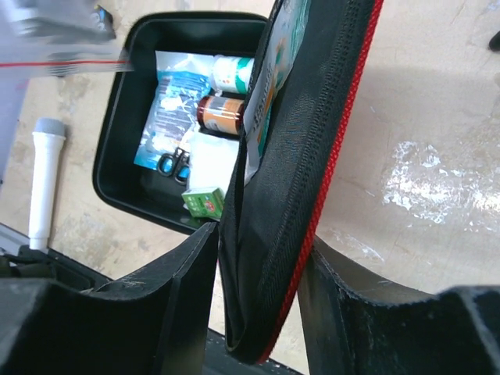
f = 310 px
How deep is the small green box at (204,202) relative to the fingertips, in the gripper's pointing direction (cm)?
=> About 15.0 cm.
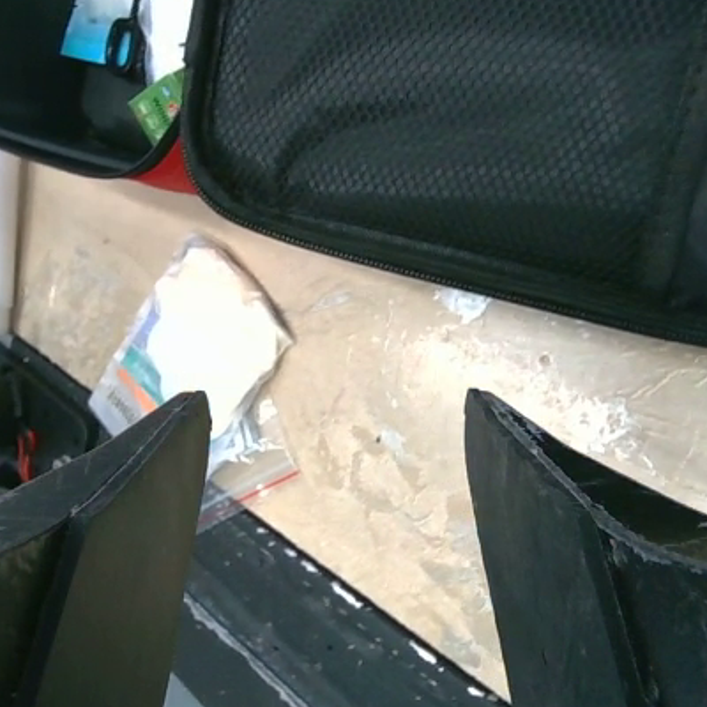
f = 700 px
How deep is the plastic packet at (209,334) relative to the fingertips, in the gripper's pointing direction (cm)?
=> About 13.9 cm.
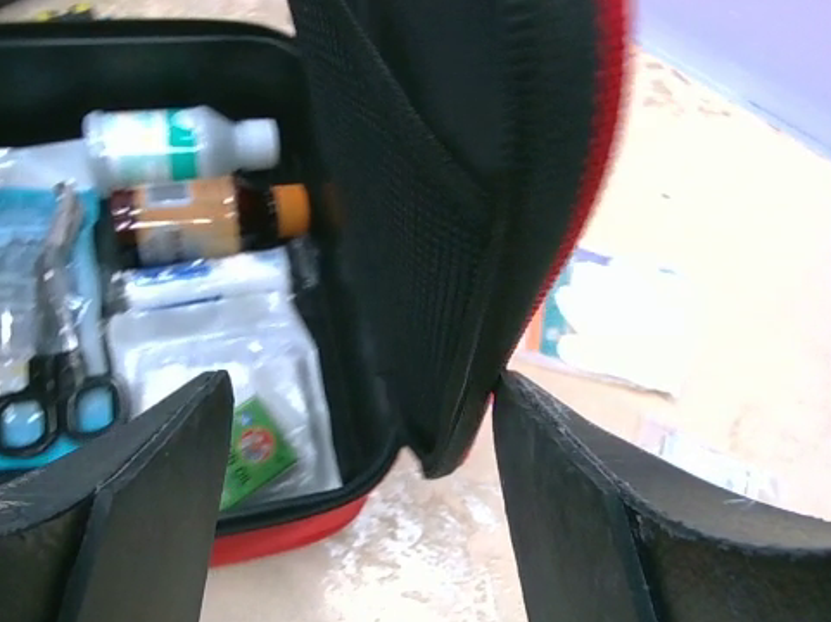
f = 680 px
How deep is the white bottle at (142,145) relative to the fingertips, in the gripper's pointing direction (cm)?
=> About 20.7 cm.
